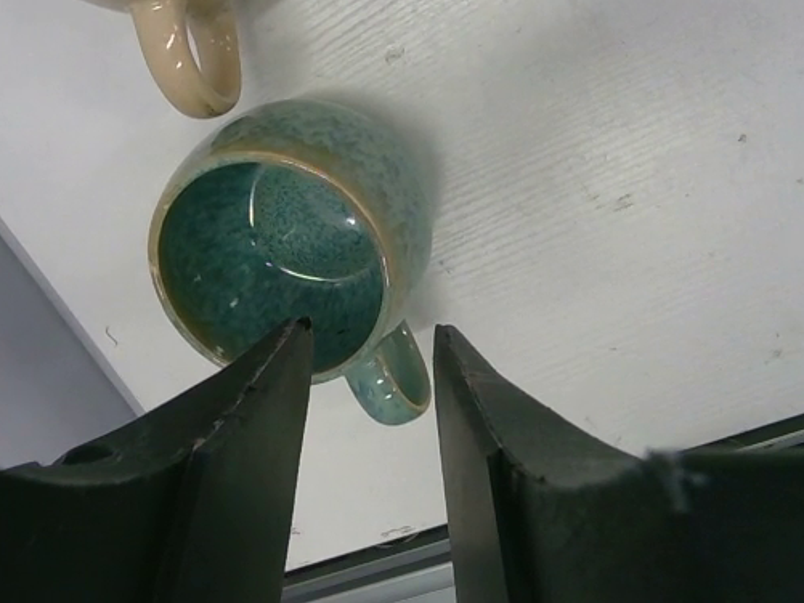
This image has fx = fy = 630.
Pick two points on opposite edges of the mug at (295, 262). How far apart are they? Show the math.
Actual size ≈ 10.3 cm
Endpoints: (150, 262), (427, 262)
Size in pixels = 427 - 150 = 277 px
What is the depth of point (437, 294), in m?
0.310
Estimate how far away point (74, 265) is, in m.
0.337
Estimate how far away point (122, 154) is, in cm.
30.7
